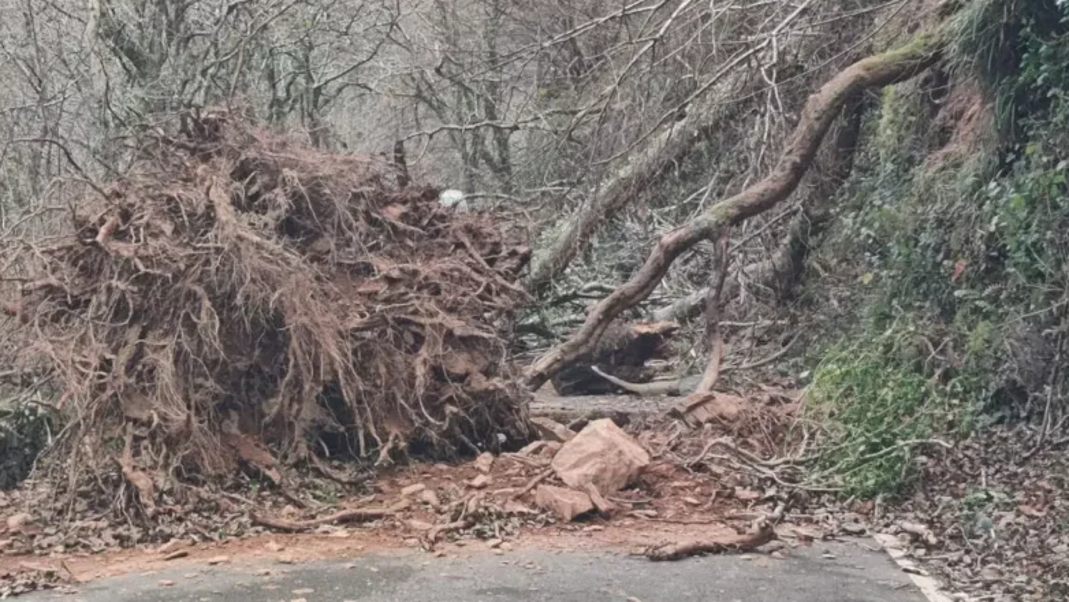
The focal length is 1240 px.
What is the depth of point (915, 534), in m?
8.63
